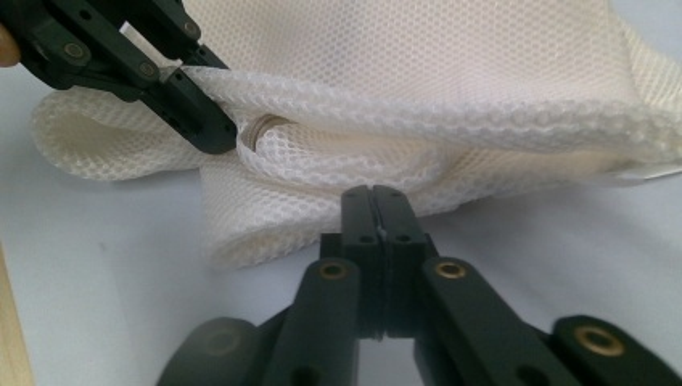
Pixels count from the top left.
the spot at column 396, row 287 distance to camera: 7.7 cm
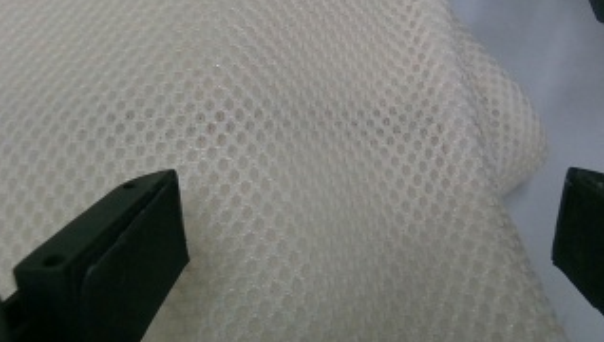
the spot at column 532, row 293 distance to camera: 11.7 cm
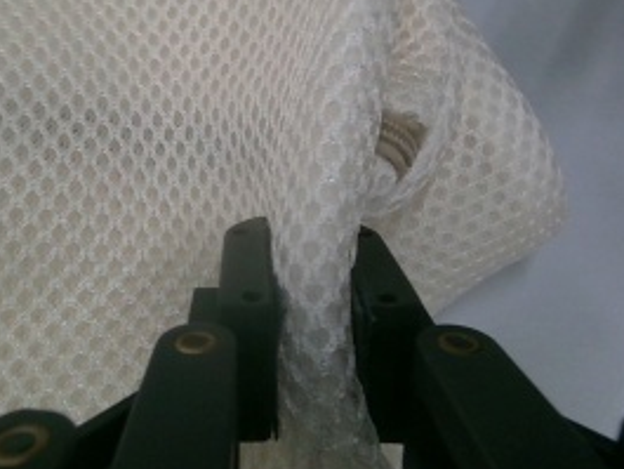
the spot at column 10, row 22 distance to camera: 12.9 cm
